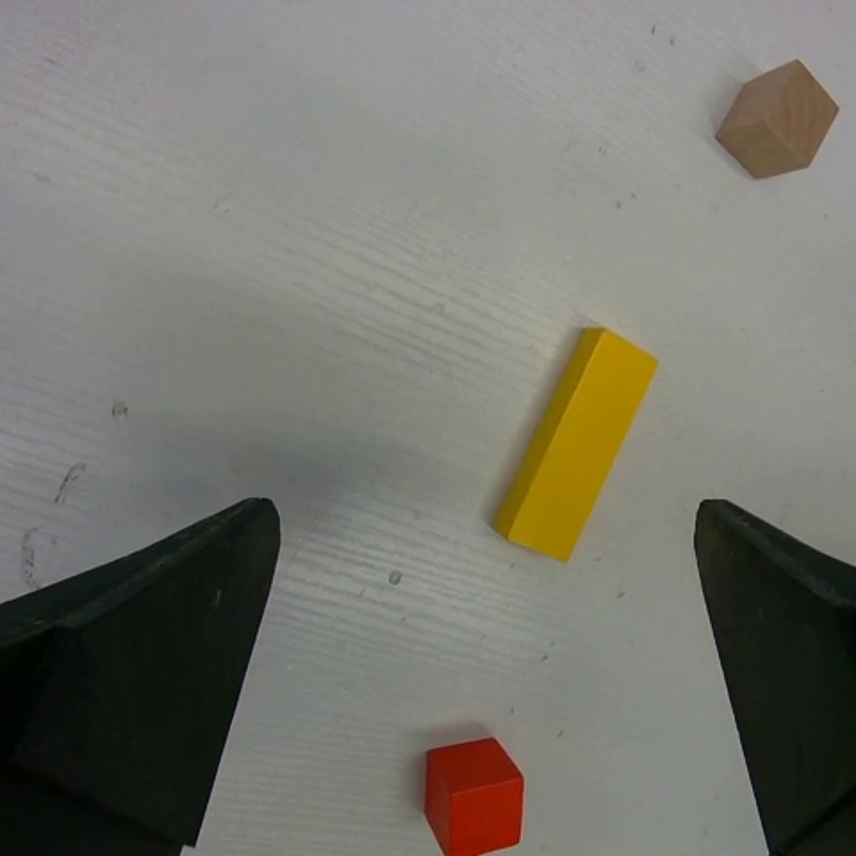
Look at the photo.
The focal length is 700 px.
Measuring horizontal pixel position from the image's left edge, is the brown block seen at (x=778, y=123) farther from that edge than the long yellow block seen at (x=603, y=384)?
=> yes
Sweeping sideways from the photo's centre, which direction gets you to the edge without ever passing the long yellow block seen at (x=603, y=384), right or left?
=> left
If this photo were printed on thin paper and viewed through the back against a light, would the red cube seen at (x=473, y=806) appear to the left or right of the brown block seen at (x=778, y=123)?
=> right
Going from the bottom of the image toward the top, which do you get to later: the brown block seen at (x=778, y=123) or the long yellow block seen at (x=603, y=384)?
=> the brown block
